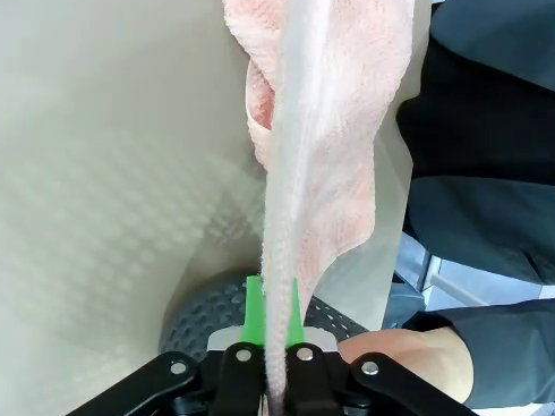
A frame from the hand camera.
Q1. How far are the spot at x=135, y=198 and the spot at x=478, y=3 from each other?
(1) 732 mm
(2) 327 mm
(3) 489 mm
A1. 3

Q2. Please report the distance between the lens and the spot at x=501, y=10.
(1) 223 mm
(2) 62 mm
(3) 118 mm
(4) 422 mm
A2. 4

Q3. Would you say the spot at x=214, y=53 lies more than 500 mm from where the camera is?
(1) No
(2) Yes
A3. 1

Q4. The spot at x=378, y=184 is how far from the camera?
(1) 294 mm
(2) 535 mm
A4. 2

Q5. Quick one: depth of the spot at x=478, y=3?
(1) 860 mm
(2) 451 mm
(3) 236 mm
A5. 2

